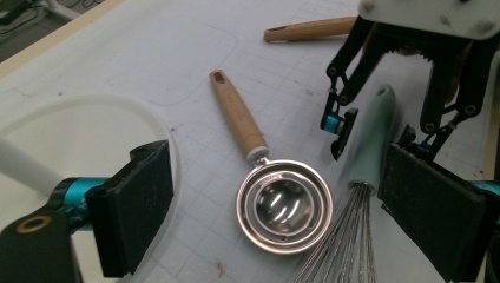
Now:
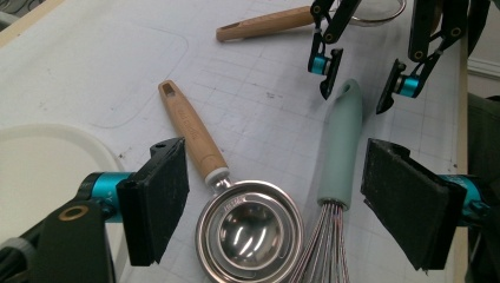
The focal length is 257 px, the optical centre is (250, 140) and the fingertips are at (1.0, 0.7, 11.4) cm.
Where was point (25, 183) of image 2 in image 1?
[93, 142]
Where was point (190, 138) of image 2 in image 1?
[236, 119]
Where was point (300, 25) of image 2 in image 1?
[341, 33]
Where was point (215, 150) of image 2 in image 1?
[257, 131]
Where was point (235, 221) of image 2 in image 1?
[272, 191]
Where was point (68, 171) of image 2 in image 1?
[130, 137]
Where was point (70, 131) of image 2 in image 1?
[132, 104]
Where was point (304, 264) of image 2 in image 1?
[330, 238]
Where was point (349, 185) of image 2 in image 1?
[379, 173]
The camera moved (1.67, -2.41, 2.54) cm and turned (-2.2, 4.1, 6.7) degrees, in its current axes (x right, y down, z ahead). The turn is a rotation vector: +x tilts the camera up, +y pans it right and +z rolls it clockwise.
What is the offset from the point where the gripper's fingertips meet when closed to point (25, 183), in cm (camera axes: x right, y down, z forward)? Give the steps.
Same point in image 1: (93, 142)
Lens distortion: small
Without the rotation = (93, 142) rotated by (2.2, -4.1, -6.7) degrees = (68, 152)
Disparity in x = 68 - 25 = 43 px
Pixels from centre = 68 - 250 = -182 px
Depth = (focal length · move right - pixels from centre · move ahead) / disparity = (257 · 1.67 - (-182) · 2.54) / 43 = (429.19 - (-462.28)) / 43 = 891.47 / 43 = 20.7 cm
Right of the camera ≈ -18.3 cm
Down from the camera ≈ 3.5 cm
From the fingertips = (right, down, depth) - fingertips = (-18.3, 3.5, 20.7) - (1.0, 0.7, 11.4) = (-19.3, 2.8, 9.3) cm
If I closed now, would that point be between the fingertips? no
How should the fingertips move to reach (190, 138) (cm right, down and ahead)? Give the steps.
Same point in image 1: (236, 119)
Lens distortion: small
Without the rotation = (236, 119) rotated by (2.2, -4.1, -6.7) degrees = (214, 112)
Disparity in y = 112 - 138 = -26 px
Pixels from centre = 112 - 140 = -28 px
Depth = (focal length · move down - pixels from centre · move ahead) / disparity = (257 · (-2.41) - (-28) · 2.54) / (-26) = (-619.37 - (-71.12)) / (-26) = -548.25 / (-26) = 21.1 cm
Right of the camera = (x - centre x) · depth / focal length = (190 - 250) · 21.1 / 257 = -4.9 cm
Down from the camera = (y - centre y) · depth / focal length = (138 - 140) · 21.1 / 257 = -0.2 cm
From the fingertips = (right, down, depth) - fingertips = (-4.9, -0.2, 21.1) - (1.0, 0.7, 11.4) = (-5.9, -0.9, 9.7) cm
If I closed now, would that point be between the fingertips? no
